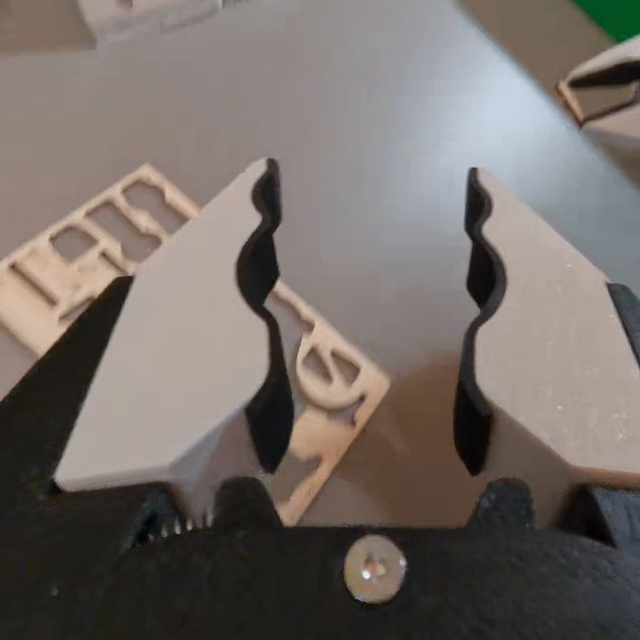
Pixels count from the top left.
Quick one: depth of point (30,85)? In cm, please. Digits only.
26.7

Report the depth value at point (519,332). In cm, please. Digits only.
8.1

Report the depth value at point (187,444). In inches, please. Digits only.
2.8

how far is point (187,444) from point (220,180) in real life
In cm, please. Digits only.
22.6

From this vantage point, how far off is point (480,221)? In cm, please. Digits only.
10.6

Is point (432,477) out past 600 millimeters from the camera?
no

